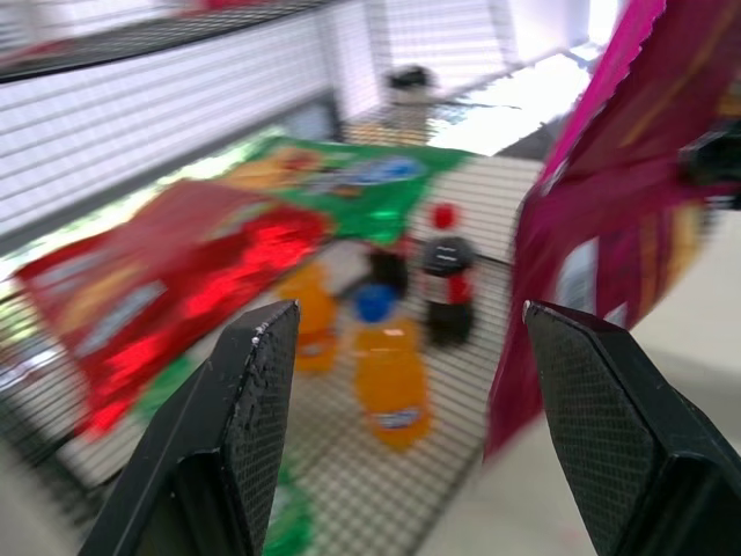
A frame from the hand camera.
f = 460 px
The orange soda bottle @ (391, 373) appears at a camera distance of 0.352 meters.
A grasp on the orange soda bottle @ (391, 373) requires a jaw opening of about 0.053 meters.
